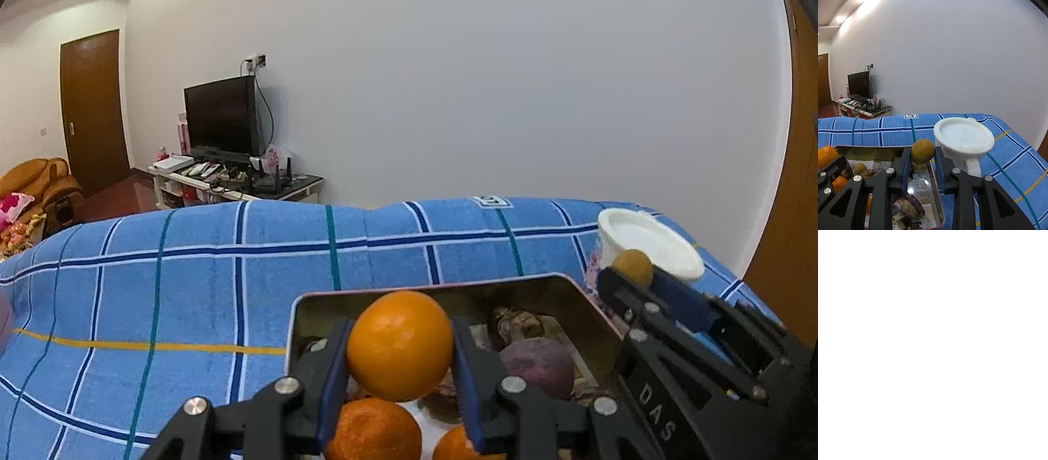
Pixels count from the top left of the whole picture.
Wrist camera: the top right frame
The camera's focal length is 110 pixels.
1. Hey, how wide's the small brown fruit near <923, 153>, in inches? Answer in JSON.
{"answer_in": 1}
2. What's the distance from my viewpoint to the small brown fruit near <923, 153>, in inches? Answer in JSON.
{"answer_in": 4}
